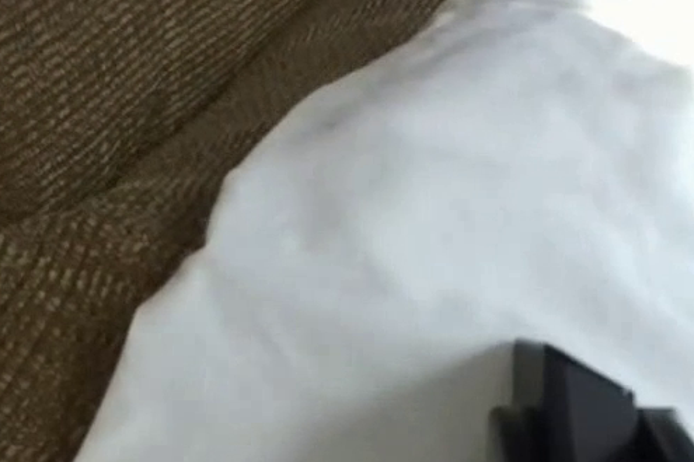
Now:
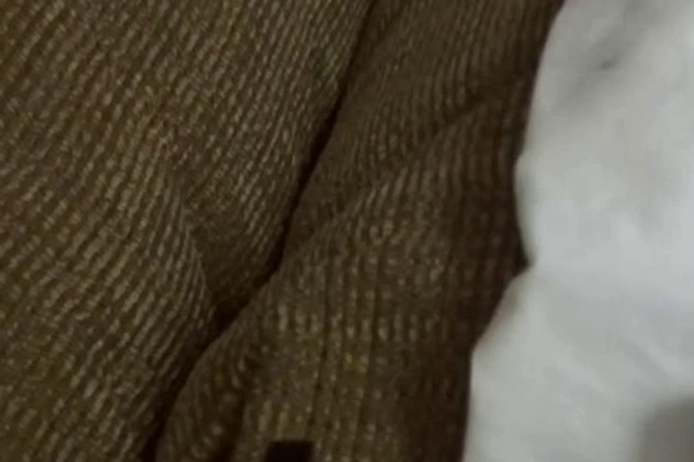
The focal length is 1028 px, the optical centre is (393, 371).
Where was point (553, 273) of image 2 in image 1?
[220, 259]
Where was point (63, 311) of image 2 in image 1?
out of view
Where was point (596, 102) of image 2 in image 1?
[309, 146]
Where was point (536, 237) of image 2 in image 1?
[216, 225]
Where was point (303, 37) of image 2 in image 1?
[152, 76]
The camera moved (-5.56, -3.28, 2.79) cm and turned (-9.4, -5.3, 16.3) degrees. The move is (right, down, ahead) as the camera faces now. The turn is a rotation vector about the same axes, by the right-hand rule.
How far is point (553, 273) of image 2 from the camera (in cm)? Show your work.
In image 1: (220, 259)
Lens distortion: small
Without the rotation = (220, 259) rotated by (9.4, 5.3, -16.3) degrees = (263, 130)
Shift in x = 263 - 553 = -290 px
Pixels from centre = 263 - 393 = -130 px
Depth = (focal length × move right - pixels from centre × move ahead) / shift = (1028 × (-5.56) - (-130) × 2.79) / (-290) = (-5715.68 - (-362.7)) / (-290) = -5352.98 / (-290) = 18.5 cm
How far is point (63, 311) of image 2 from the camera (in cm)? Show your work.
In image 1: out of view, so can't triangulate
Depth ≈ 23.1 cm
